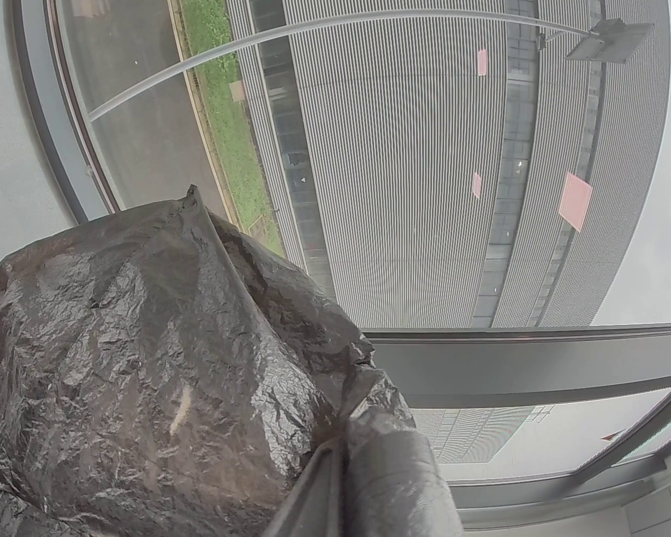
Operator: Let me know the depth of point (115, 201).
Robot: Approximately 53.2 cm.
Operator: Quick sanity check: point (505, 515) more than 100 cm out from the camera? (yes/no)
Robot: Yes
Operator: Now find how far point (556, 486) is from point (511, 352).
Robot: They're about 191.4 cm apart.
